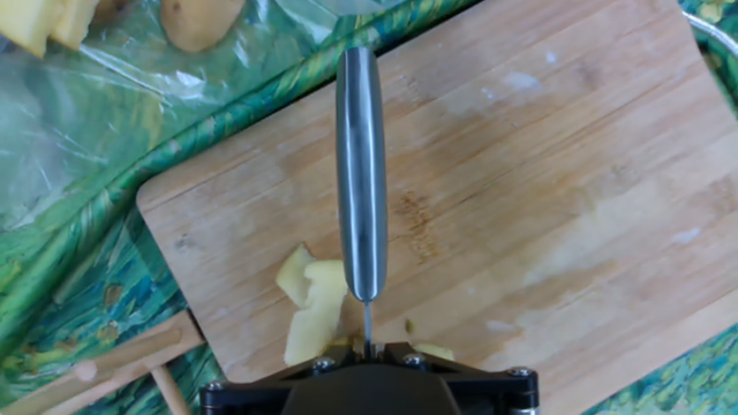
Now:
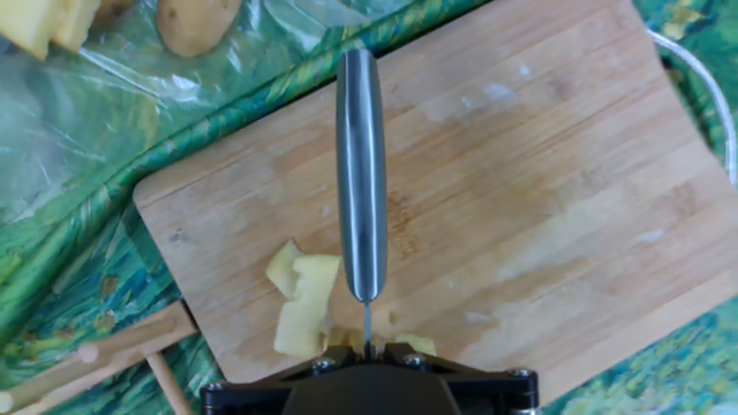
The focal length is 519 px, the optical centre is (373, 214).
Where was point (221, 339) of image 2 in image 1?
[230, 350]
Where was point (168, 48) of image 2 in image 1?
[172, 43]
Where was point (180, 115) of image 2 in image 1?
[185, 114]
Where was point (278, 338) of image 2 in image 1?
[288, 349]
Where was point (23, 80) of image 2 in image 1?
[21, 79]
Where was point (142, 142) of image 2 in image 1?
[146, 142]
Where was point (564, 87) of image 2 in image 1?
[593, 75]
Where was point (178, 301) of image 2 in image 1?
[183, 310]
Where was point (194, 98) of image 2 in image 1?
[199, 95]
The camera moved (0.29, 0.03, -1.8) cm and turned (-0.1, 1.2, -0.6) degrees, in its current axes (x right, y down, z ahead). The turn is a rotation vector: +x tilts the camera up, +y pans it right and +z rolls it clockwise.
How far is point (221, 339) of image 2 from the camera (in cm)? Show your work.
Match in image 1: (230, 350)
Lens distortion: small
Without the rotation = (230, 350) rotated by (0.1, -1.2, 0.6) degrees = (217, 348)
Disparity in y = 348 − 339 = 9 px, too small to triangulate
Estimated depth ≈ 30.6 cm
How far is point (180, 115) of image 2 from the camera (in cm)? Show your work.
Match in image 1: (185, 114)
Lens distortion: small
Without the rotation = (185, 114) rotated by (0.1, -1.2, 0.6) degrees = (174, 110)
Disparity in x = 174 − 180 = -6 px, too small to triangulate
Estimated depth ≈ 32.7 cm
